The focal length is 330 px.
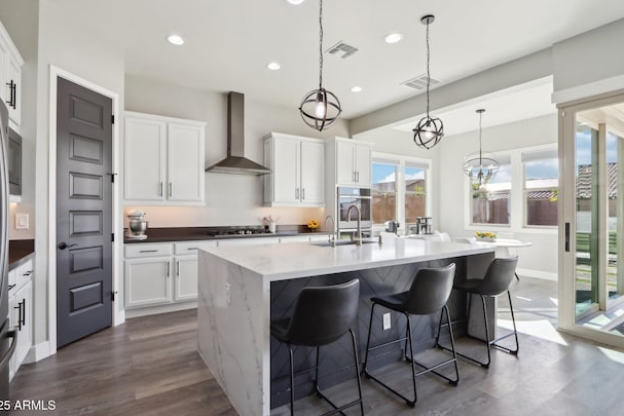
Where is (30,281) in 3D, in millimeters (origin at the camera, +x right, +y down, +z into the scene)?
(-2310, 607, 2666)

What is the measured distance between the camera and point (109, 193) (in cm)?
344

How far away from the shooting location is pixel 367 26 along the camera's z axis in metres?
3.11

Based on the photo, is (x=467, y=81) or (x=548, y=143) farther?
(x=548, y=143)

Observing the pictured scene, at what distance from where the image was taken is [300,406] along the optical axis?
213 centimetres

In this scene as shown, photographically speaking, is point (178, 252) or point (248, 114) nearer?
point (178, 252)

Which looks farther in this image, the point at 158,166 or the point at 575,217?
the point at 158,166

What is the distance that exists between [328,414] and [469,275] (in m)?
2.10

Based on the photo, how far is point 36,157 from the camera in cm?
276

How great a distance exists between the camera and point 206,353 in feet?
8.70

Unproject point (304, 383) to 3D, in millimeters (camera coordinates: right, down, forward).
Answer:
(-50, 1202, 2238)

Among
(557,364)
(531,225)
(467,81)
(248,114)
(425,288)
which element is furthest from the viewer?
(531,225)

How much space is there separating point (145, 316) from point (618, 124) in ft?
18.1

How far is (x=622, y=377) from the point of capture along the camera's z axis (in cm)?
247

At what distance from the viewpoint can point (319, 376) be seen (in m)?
2.30

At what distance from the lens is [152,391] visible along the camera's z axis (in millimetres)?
2265

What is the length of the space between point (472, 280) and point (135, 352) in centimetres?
312

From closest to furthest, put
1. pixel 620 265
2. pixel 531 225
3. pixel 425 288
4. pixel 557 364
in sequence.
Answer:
1. pixel 425 288
2. pixel 557 364
3. pixel 620 265
4. pixel 531 225

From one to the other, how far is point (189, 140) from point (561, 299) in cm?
476

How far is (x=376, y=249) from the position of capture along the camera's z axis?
2694 mm

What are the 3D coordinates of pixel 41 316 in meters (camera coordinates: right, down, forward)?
(-2.30, 0.93, 2.77)

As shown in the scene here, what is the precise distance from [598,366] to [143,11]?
15.9 ft

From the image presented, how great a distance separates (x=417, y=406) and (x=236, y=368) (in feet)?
3.88
